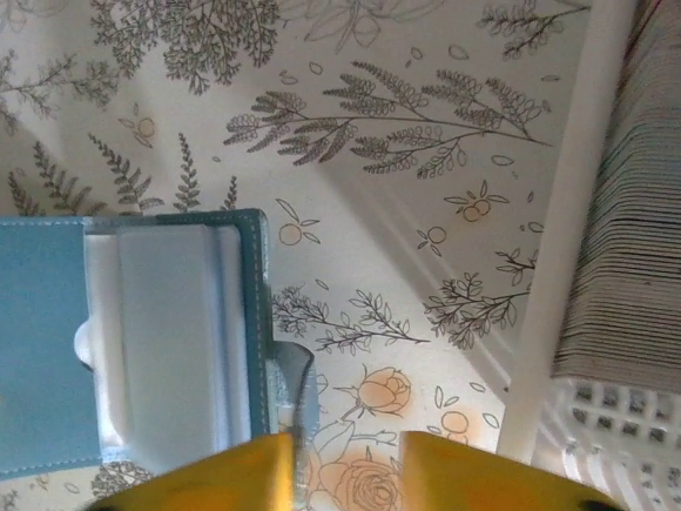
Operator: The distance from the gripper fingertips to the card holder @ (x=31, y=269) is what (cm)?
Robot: about 13.9 cm
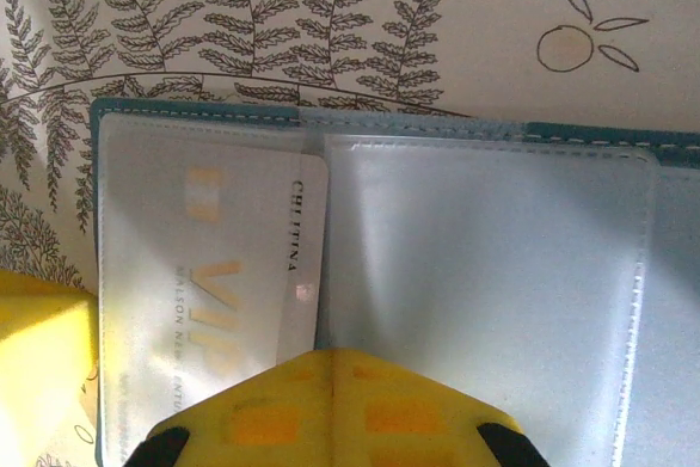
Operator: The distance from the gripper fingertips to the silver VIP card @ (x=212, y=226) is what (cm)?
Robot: about 3.9 cm
